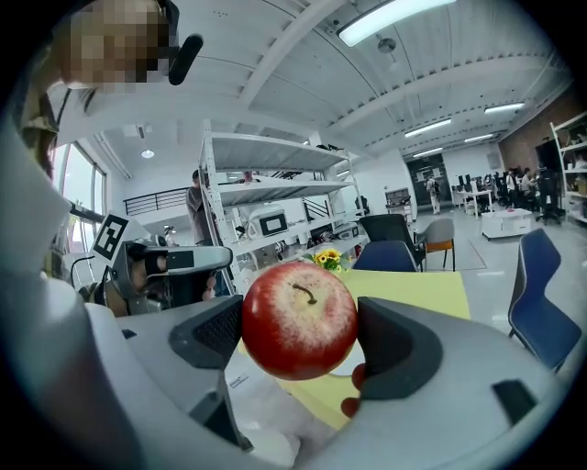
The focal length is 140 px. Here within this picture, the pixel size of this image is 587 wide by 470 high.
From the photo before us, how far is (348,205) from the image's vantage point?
19.714 ft

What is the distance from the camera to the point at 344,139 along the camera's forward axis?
10.350 feet

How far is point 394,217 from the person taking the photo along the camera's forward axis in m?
1.02

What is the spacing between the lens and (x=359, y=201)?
207.0cm

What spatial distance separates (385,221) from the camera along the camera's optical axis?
111.6cm

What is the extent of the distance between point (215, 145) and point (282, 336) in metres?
1.27

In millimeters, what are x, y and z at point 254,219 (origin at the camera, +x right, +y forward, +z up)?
(-350, 1116, 92)

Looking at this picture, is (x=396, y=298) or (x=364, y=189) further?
(x=364, y=189)

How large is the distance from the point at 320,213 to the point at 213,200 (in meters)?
5.67

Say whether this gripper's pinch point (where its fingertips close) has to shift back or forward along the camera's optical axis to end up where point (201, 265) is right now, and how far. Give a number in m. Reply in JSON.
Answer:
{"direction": "forward", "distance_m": 0.034}

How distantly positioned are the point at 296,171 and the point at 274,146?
94.4 centimetres

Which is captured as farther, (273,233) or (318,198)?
(318,198)

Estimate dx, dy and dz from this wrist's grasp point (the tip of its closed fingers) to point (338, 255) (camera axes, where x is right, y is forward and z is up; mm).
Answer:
(207, 530, -65)

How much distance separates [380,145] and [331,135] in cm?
233.1

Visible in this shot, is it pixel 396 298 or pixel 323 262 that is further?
pixel 323 262

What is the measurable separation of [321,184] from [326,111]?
1.87m

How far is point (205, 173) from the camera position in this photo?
4.108ft

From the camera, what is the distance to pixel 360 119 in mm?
2159

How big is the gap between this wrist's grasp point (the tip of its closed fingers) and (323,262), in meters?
0.53

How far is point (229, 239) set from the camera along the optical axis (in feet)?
2.71

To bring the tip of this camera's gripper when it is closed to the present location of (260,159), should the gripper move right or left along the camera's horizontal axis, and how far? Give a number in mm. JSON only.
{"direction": "left", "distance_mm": 399}

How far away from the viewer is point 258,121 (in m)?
1.70

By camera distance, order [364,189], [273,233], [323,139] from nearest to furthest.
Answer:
[273,233] → [323,139] → [364,189]

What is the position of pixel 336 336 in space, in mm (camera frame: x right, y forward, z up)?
(22, 64, -58)

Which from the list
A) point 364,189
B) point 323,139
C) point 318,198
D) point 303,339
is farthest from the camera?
point 318,198

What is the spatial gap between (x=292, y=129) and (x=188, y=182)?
228.44 inches

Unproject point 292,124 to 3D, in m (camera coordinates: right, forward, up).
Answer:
(-0.077, 1.963, 1.765)
